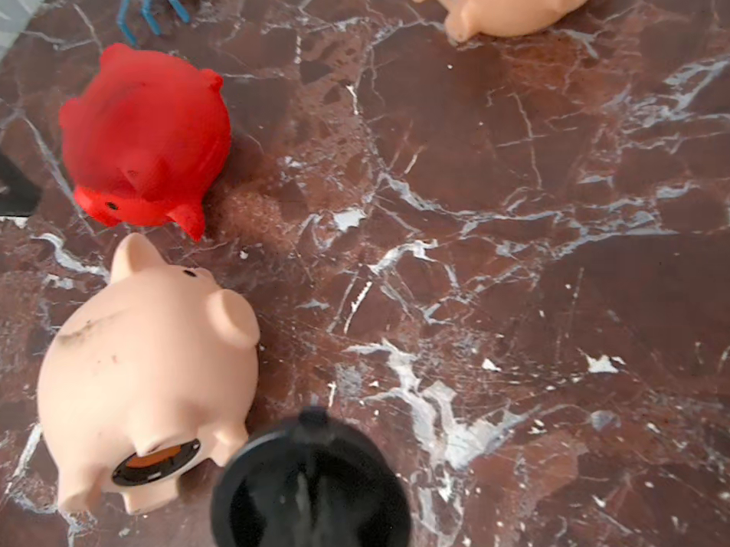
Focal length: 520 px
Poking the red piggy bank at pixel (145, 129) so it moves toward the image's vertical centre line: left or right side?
Left
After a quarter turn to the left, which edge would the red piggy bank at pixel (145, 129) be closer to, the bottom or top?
Bottom
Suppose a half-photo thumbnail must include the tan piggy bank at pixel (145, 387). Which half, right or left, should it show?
Left
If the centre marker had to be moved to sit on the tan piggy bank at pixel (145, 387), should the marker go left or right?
Left
